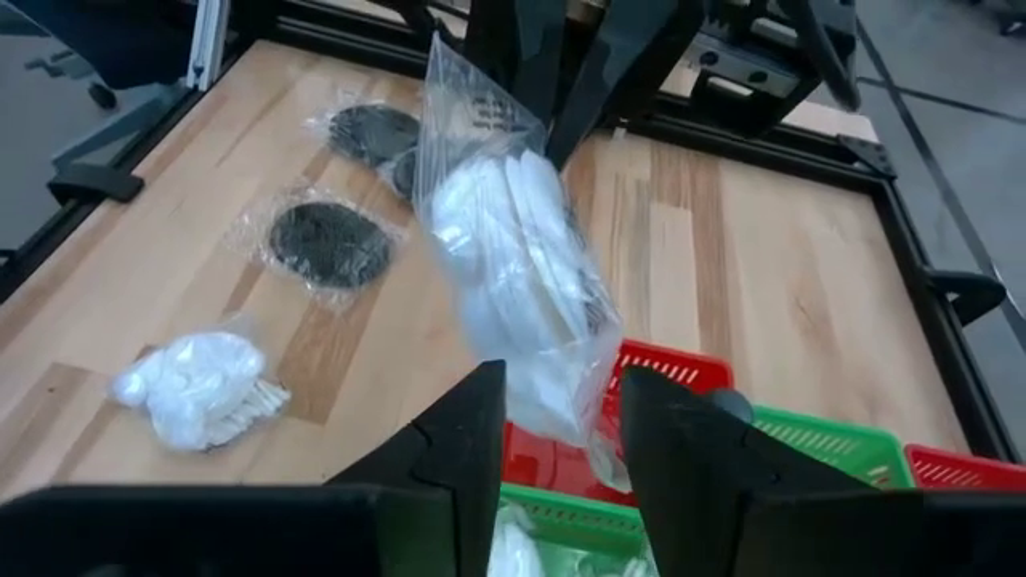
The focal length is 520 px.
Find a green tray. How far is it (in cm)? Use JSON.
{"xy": [860, 449], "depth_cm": 34.7}
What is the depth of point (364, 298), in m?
0.40
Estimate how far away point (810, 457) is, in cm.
6.5
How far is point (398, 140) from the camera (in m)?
0.49
